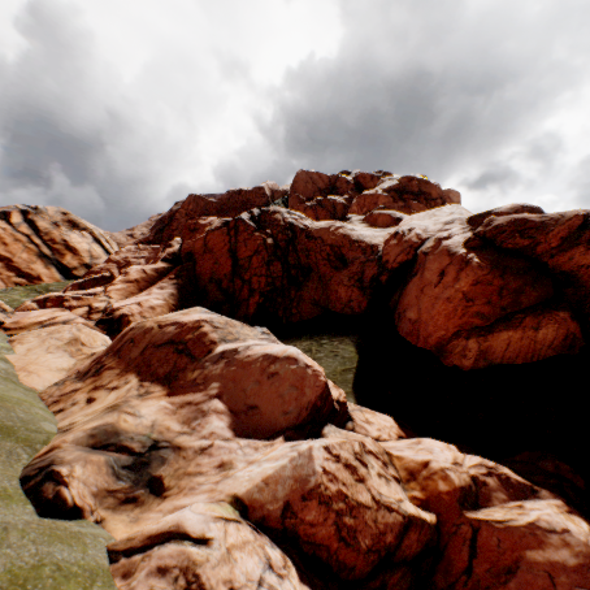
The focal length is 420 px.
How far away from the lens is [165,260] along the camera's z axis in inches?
1674

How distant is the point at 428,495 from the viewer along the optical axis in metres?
14.3

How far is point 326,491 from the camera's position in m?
10.9

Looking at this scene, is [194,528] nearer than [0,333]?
Yes

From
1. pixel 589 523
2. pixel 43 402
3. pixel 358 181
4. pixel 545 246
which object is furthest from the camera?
pixel 358 181

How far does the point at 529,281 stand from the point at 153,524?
75.5 ft

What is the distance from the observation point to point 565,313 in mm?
22902

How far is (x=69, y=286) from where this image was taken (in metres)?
39.1

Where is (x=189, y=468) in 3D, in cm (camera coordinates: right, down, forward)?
(-312, 513, 1215)

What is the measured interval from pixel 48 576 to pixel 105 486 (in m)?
3.67

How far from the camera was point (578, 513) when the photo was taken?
46.7ft

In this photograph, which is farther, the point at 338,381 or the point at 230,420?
the point at 338,381

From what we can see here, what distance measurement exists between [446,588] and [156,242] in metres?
65.2

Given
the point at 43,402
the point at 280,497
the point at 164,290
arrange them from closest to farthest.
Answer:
the point at 280,497, the point at 43,402, the point at 164,290

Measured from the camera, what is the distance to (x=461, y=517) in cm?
1360

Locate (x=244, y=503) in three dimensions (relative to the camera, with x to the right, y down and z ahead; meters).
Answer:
(-1.29, 5.40, 10.63)

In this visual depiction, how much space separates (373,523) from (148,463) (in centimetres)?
671

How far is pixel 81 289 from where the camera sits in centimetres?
3809

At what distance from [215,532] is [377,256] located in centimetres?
2838

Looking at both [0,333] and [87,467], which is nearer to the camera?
[87,467]

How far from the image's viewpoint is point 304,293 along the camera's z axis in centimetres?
3689

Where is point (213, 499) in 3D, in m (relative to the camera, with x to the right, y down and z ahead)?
(-2.13, 5.39, 10.81)

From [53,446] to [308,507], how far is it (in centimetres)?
758
